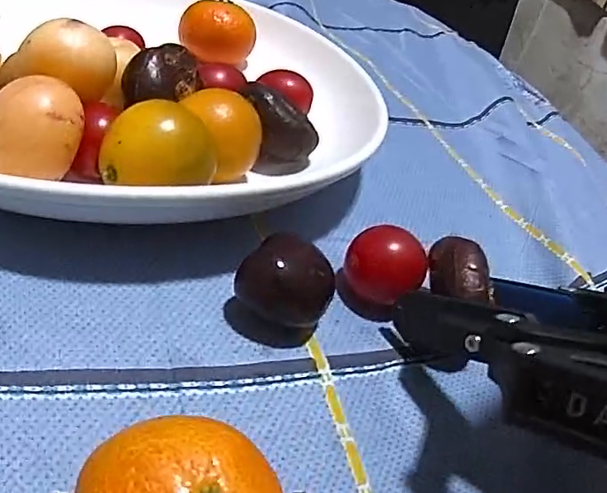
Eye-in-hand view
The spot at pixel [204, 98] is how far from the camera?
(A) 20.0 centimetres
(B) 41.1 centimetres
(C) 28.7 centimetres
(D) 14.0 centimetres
(A) 20.0 centimetres

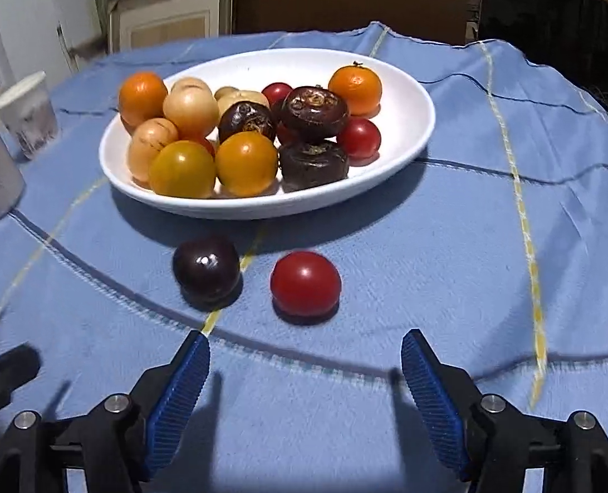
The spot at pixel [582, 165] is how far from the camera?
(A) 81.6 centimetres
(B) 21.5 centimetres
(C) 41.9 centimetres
(B) 21.5 centimetres

